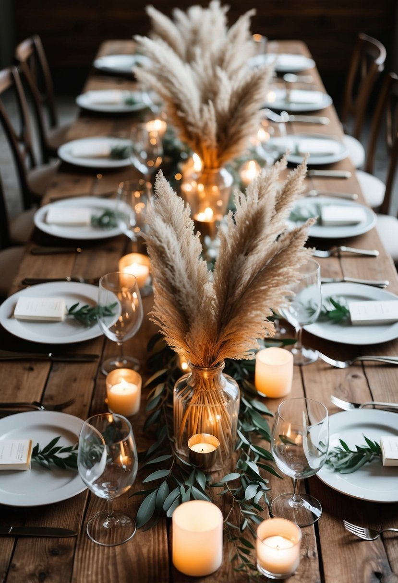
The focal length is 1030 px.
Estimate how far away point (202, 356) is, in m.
1.727
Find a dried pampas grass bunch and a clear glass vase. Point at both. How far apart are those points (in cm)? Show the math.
Dried pampas grass bunch: at (235, 274), depth ≈ 163.1 cm
Clear glass vase: at (206, 410), depth ≈ 176.7 cm
Difference across the image ≈ 23.6 cm
Depth difference = 176.7 − 163.1 = 13.6 cm
Distance = √(difference across the image² + depth difference²) = √(23.6² + 13.6²) = 27.2 cm
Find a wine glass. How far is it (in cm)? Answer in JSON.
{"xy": [299, 455], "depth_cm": 167.3}
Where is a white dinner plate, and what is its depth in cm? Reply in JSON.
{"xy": [79, 229], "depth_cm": 266.1}
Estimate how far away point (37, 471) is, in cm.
179.4
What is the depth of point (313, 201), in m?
2.784
